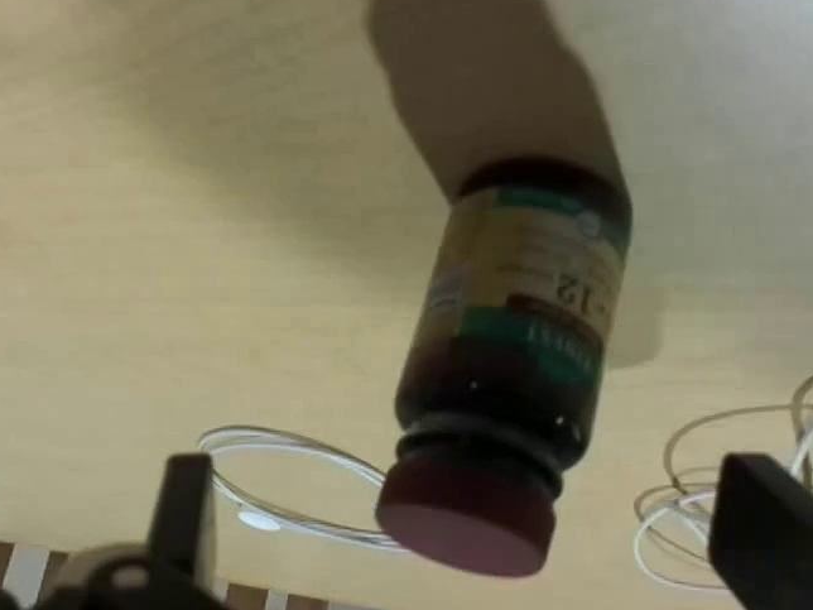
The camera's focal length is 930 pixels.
Query: I'm about to grab the cap. How wide is it in meters? Answer in JSON.
Result: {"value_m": 0.039}
Query: Please tell me how long the bottle is. (Unit: meters) Answer in JSON.
Result: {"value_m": 0.105}
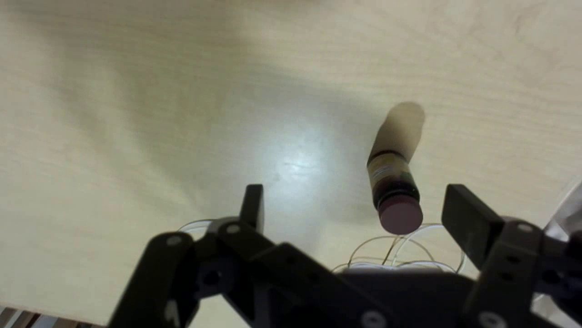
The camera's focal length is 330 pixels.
Query: I'm about to grab the small dark brown bottle. How wide is it in meters? Answer in JSON.
Result: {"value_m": 0.044}
